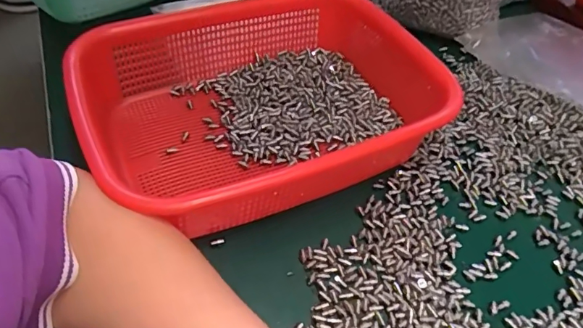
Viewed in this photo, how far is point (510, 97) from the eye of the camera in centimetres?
45.7

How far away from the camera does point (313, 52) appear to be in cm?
48.1

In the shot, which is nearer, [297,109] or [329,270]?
[329,270]

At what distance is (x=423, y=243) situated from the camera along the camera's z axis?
351mm

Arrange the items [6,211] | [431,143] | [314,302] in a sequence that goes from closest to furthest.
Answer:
[6,211], [314,302], [431,143]

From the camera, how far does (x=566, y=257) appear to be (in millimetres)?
354

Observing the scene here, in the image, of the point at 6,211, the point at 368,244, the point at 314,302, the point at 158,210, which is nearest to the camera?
the point at 6,211

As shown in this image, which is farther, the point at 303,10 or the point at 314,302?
the point at 303,10

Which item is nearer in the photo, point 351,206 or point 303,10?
point 351,206

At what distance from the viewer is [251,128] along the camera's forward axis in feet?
1.358

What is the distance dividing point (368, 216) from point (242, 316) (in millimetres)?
155

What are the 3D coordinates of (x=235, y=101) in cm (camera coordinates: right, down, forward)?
(-5.5, -6.1, 44.0)

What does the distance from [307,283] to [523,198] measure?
0.665 ft

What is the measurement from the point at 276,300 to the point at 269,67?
0.246 meters

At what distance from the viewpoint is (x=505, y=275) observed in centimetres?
34.1

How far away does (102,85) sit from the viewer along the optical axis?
39.9 cm

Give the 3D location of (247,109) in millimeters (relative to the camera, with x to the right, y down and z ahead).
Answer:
(-42, -52, 428)

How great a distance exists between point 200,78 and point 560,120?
0.352 m

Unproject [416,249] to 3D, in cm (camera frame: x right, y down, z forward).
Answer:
(9.4, 6.5, 34.7)

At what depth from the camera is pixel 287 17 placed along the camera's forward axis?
45.3cm

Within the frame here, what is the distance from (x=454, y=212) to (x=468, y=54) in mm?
229

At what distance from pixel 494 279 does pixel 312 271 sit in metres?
0.133

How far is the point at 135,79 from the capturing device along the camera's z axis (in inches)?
17.01
